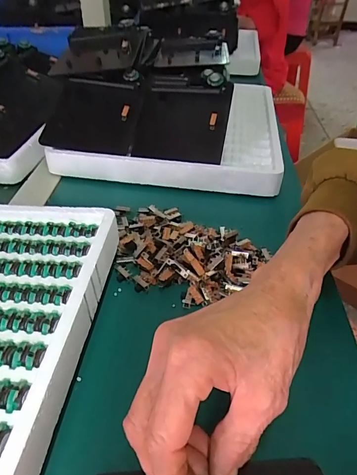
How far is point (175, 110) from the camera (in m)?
0.459
